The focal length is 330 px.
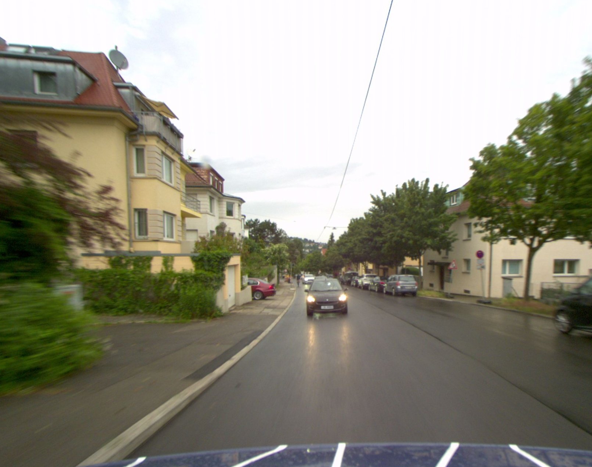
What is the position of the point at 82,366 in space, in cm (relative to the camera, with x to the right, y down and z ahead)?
(-301, 192, 507)

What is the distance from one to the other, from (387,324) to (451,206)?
23267 millimetres

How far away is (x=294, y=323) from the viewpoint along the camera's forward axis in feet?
38.4

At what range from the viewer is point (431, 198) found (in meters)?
26.4

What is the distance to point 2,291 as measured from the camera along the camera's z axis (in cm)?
590

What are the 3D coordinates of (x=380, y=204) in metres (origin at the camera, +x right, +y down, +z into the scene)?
(8.86, -2.94, 33.86)

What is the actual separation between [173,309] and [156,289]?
1.11 m

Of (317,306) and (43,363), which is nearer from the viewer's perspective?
(43,363)

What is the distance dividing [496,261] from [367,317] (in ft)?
52.3

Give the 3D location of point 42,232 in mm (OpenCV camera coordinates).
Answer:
(-4244, 48, 6448)

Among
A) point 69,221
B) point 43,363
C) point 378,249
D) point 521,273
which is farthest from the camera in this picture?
point 378,249

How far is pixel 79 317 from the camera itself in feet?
20.2

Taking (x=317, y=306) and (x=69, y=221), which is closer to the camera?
(x=69, y=221)

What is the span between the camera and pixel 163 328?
1146 centimetres

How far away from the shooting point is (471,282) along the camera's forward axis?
24.6 metres

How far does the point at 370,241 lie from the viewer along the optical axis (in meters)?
33.1

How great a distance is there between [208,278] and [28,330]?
832cm

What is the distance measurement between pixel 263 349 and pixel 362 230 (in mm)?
33489

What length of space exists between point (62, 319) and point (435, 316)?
1086cm

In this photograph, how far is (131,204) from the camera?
17.5 m

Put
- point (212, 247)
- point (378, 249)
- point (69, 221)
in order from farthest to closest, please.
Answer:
point (378, 249) > point (212, 247) > point (69, 221)

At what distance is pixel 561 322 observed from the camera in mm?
7088
